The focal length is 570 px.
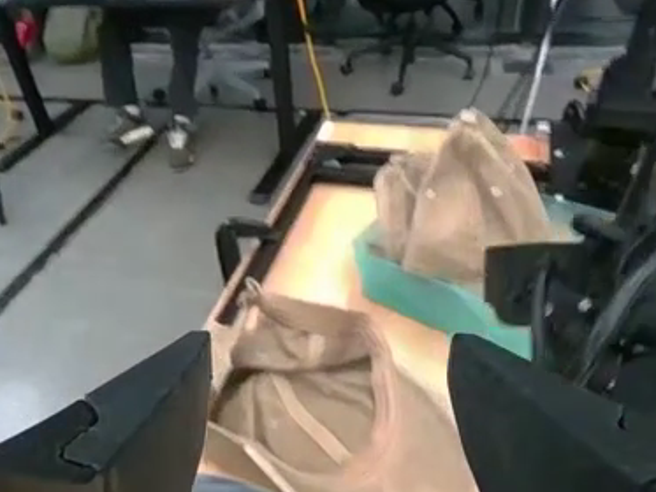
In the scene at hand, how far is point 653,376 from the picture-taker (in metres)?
0.264

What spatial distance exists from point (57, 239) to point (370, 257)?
1997 mm

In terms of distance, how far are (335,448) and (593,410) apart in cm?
42.9

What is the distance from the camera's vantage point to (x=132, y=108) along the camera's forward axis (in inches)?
113.36

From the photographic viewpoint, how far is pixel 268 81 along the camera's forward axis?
3161 millimetres

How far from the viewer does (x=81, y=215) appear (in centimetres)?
235.3

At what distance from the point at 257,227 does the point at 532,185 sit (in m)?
0.305

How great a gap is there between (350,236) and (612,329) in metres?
0.453

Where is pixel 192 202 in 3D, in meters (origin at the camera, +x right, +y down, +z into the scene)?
(-0.583, -0.183, 2.387)

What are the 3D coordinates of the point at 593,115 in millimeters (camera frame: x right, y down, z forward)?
(285, -142, 651)

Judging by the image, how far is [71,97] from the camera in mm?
3388

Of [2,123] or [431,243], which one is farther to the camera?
[2,123]

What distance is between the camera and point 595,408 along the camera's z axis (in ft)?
0.251

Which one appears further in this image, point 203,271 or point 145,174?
point 145,174

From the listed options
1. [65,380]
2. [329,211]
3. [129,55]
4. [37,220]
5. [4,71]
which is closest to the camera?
[329,211]

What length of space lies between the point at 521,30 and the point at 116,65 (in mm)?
2196

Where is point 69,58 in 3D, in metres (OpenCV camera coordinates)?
(-1.787, -1.293, 3.770)

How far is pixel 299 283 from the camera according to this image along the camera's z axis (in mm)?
645

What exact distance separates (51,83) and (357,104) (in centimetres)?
210.6

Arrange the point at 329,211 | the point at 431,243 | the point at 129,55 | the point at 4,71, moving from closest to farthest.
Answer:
the point at 431,243 < the point at 329,211 < the point at 129,55 < the point at 4,71

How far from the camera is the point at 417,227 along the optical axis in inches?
21.47

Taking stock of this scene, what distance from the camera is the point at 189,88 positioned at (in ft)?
9.163

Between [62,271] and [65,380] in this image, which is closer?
[65,380]
